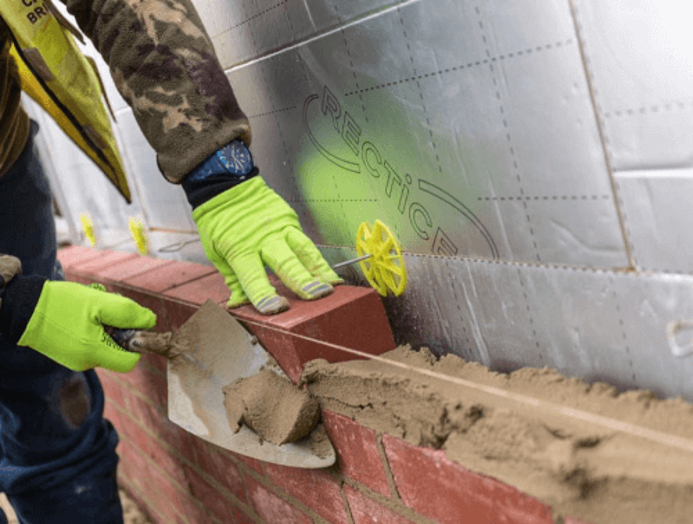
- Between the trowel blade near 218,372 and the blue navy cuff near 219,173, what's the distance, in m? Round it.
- ~0.22 meters
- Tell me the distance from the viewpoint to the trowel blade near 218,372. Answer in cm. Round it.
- ~118 centimeters
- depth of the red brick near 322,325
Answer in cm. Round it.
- ~110 centimeters
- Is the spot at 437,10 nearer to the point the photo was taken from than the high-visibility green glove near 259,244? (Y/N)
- Y
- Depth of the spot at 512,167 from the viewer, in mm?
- ~961 millimeters
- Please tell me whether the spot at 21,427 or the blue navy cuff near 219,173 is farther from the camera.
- The spot at 21,427
